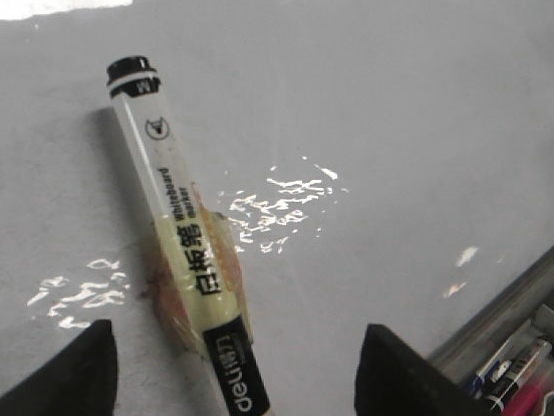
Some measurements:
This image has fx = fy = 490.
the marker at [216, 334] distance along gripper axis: 2.0 cm
